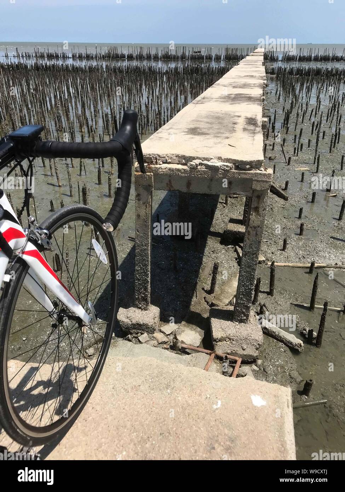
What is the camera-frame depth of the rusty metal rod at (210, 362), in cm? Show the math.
Opposite edges: (214, 352), (205, 370)
Real size across the line of sight ~ 25.6 cm
Apparent size = sqrt((214 - 205)**2 + (370 - 352)**2) = 20 px
Focal length ~ 320 px
Depth = focal length * real size / apparent size = 320 * 25.6 / 20 = 409.6 cm
